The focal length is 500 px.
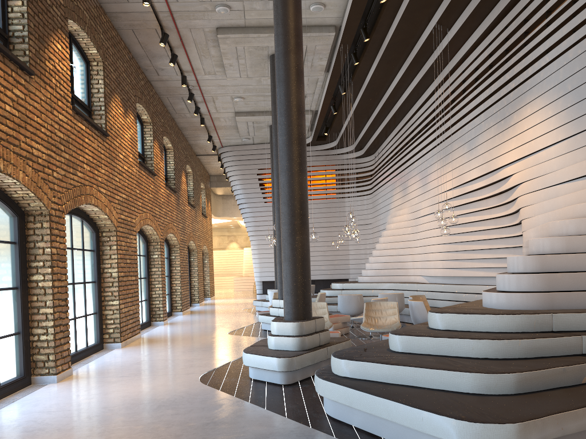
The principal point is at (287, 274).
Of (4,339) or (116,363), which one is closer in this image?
(4,339)

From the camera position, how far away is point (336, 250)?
1900cm

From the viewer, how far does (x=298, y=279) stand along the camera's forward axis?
6482 mm

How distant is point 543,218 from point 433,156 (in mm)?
5128

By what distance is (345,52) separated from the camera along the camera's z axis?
10.8m

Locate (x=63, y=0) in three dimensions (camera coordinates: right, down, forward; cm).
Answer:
(-321, -393, 723)

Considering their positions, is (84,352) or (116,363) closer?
(116,363)

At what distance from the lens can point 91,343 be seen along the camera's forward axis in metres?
8.91

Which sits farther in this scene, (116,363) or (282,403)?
(116,363)

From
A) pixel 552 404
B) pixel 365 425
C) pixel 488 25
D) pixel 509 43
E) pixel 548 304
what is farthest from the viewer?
pixel 488 25

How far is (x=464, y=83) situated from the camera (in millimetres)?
9534

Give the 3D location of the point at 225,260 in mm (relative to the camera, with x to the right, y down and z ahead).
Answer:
(-4621, -1029, 37987)

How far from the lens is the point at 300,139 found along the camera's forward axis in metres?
6.49

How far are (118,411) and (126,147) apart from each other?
6710 millimetres

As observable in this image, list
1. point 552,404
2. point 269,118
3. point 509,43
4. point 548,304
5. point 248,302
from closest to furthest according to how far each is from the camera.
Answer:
1. point 552,404
2. point 548,304
3. point 509,43
4. point 269,118
5. point 248,302

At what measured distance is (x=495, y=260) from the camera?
9.58m

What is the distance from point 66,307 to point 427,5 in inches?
298

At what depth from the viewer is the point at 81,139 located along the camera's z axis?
25.6 feet

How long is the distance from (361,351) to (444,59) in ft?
24.6

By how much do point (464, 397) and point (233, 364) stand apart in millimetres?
4213

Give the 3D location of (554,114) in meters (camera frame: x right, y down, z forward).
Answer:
(3.44, -2.06, 6.48)

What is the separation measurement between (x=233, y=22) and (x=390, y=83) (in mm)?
4350

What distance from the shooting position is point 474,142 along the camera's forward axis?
29.6 feet
